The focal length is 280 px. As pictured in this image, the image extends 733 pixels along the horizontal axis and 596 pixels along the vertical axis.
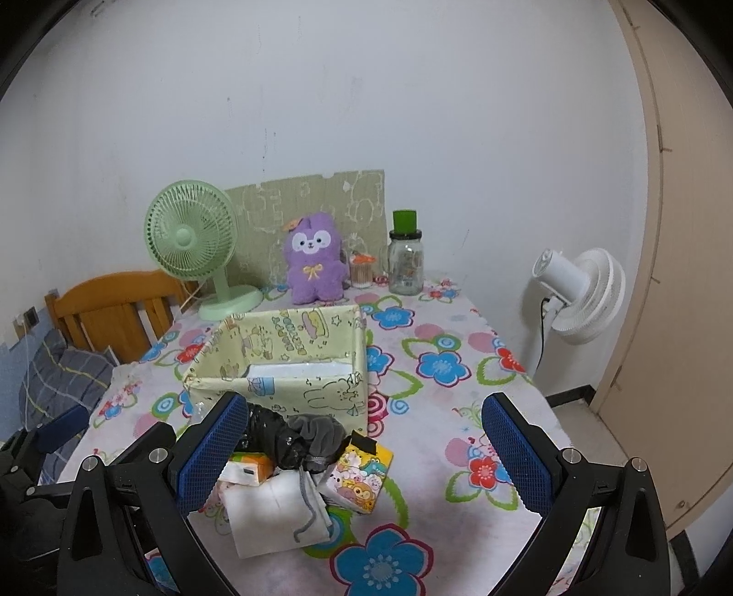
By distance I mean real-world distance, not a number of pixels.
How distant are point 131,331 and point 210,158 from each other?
2.176 feet

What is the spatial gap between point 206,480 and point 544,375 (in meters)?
1.258

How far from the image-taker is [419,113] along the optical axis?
0.564m

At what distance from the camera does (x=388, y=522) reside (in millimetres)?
205

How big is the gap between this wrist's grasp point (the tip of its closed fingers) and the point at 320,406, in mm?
151

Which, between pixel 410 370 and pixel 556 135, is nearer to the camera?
pixel 410 370

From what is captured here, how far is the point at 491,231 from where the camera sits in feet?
2.336

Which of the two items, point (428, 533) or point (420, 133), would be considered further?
point (420, 133)

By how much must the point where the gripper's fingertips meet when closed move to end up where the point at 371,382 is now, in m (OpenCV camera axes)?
(0.009, 0.058, 0.255)

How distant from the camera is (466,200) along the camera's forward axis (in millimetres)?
673

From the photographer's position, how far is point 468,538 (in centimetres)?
17.7

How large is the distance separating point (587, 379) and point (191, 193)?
1.646 m

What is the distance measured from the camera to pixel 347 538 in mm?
192

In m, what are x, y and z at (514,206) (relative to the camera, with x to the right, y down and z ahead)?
(0.427, -0.306, 0.679)

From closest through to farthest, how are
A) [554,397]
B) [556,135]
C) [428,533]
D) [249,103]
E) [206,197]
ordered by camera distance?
[428,533] < [206,197] < [249,103] < [556,135] < [554,397]

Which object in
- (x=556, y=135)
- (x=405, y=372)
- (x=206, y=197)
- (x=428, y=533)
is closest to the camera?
(x=428, y=533)

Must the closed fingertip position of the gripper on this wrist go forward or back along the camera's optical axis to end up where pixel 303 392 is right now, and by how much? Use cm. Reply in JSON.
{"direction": "forward", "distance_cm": 12.3}

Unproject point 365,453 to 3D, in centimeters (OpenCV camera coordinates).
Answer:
(0.1, 13.2, 24.5)

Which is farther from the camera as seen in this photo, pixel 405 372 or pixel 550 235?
pixel 550 235

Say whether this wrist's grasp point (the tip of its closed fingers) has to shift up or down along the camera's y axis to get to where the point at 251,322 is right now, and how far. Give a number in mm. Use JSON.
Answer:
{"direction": "up", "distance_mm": 25}

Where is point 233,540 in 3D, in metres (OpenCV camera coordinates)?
(-0.122, 0.212, 0.179)

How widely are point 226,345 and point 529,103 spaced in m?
0.936

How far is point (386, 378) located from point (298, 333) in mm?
139

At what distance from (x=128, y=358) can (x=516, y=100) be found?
5.132 ft

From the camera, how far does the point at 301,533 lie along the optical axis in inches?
6.98

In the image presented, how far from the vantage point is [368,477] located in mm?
226

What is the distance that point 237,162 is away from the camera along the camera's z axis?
59.6 centimetres
